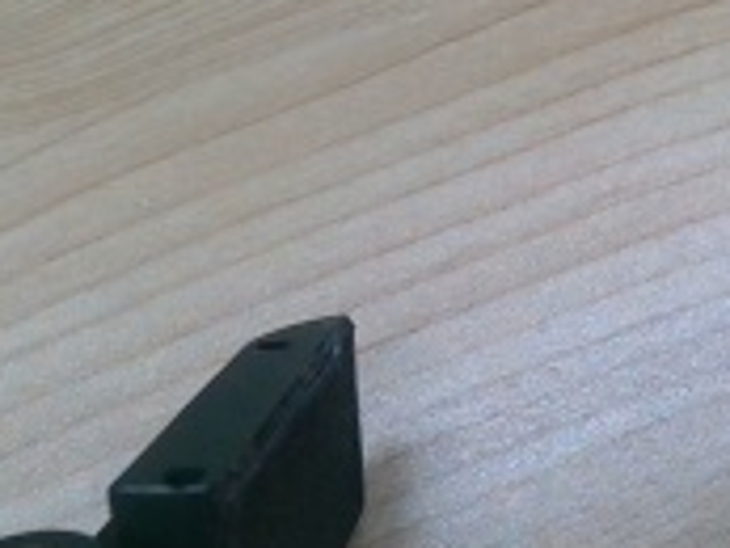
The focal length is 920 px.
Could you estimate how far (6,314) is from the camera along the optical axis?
0.528 feet

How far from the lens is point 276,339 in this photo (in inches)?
3.88

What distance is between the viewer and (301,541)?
8.6 cm

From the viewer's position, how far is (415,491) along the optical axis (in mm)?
138

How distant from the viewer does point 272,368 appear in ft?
0.299

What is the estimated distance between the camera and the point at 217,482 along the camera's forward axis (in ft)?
0.235

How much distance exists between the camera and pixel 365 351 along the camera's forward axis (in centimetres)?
15.1

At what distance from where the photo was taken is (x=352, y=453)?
102 mm

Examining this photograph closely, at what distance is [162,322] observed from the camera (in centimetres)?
15.7
